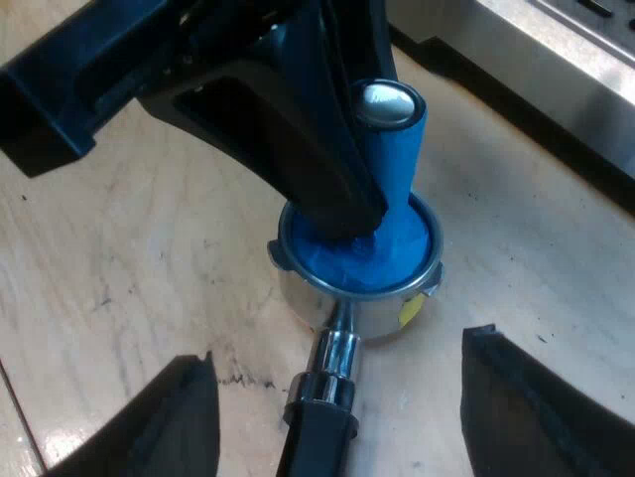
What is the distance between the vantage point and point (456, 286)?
24.8cm

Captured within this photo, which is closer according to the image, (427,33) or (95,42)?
(95,42)

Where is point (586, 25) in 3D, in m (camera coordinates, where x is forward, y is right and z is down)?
(0.247, 0.105, -0.091)

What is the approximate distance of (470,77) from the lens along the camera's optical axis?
12.00 inches

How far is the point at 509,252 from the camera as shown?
0.26m

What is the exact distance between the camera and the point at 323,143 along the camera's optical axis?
16.3 centimetres

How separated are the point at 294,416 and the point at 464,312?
0.271 ft

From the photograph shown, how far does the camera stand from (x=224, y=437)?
219mm

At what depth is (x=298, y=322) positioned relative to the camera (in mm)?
243

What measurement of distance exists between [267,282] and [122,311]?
60 mm

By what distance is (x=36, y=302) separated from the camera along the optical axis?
0.837ft

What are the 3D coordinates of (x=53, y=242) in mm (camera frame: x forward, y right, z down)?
(271, -121, -3)

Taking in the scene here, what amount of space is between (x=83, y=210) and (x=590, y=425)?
25.1cm

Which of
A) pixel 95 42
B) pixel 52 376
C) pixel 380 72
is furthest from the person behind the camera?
pixel 52 376

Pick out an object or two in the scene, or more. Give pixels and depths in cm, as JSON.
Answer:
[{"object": "espresso machine", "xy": [556, 70], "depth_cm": 24.8}]

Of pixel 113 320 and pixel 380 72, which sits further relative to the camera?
pixel 113 320

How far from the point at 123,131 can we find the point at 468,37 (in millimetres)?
173

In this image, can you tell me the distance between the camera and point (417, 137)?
17.8 cm
